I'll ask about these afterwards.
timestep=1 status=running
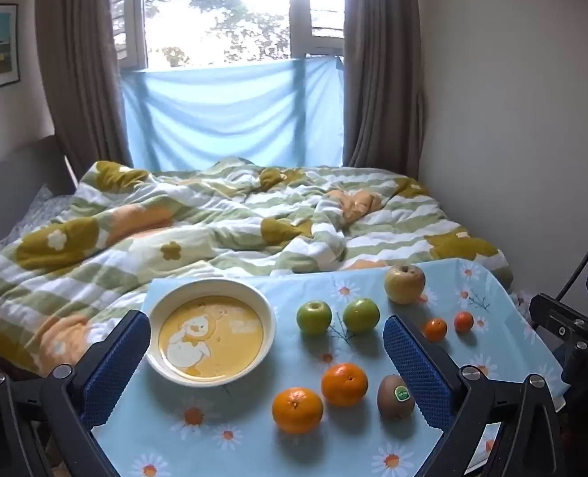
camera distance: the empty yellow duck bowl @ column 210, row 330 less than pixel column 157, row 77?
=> Yes.
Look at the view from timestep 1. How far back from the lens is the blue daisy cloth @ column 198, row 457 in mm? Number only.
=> 233
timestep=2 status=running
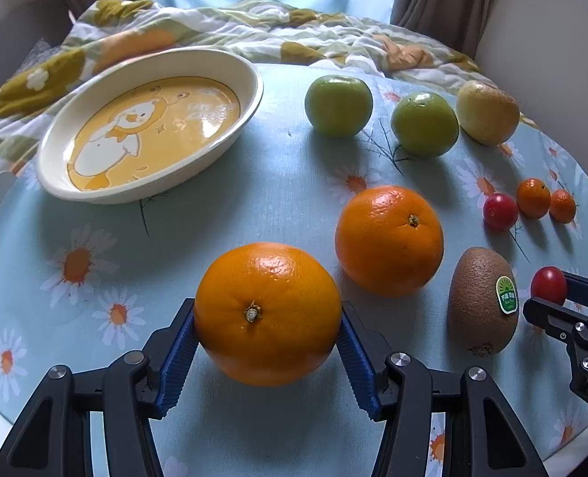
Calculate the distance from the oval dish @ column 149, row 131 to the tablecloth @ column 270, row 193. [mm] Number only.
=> 120
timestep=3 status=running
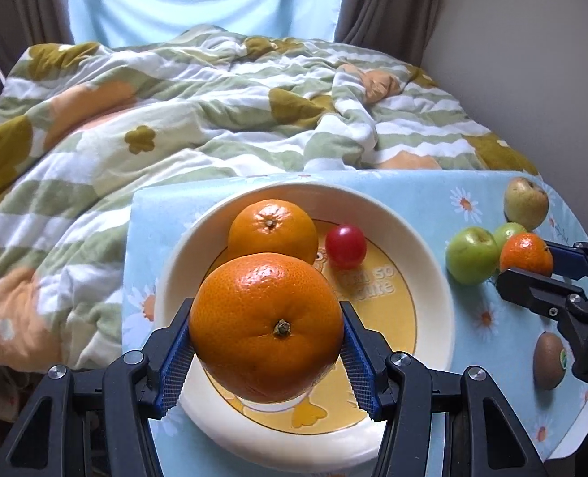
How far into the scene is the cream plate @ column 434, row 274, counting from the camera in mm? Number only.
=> 189
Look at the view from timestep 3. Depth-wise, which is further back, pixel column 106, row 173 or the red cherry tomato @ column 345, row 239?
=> pixel column 106, row 173
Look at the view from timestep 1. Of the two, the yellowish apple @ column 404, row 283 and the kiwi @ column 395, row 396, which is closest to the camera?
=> kiwi
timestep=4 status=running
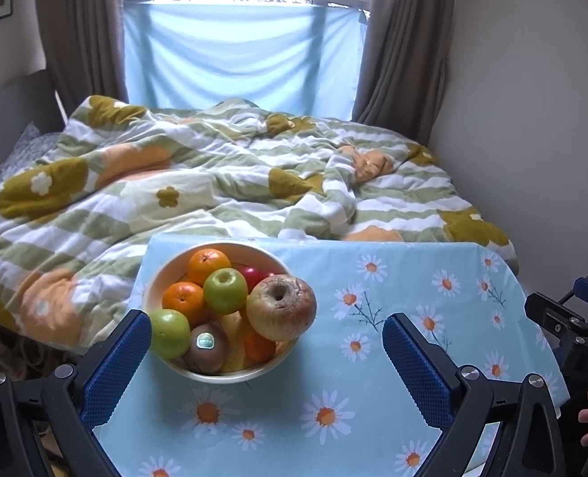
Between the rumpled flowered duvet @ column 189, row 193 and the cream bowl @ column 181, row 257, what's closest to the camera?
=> cream bowl
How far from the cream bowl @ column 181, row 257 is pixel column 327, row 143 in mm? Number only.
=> 845
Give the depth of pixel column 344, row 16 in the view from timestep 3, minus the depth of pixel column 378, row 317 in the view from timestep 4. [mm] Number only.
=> 632
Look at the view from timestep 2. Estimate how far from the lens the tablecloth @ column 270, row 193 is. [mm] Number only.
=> 176
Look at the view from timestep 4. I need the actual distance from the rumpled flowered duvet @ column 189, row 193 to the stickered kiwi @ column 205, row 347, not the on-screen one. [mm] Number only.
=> 563
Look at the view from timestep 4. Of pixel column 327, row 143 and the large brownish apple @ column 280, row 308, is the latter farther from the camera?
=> No.
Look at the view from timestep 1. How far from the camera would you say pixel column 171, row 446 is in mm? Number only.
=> 239
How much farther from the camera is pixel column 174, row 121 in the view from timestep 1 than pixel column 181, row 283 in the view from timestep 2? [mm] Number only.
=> 1258
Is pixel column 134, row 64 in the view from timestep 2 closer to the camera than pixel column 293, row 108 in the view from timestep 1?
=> Yes.
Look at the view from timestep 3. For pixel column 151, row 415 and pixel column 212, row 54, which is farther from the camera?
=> pixel column 212, row 54
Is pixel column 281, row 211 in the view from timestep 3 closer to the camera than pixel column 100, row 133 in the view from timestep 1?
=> Yes.
